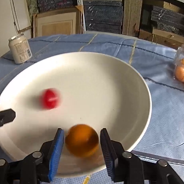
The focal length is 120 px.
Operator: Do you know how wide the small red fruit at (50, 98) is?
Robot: 1.1 in
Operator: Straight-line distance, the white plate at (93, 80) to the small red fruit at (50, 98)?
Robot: 3.9 in
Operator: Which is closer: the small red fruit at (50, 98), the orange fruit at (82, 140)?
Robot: The orange fruit
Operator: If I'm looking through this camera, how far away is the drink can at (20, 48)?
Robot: 12.4 in
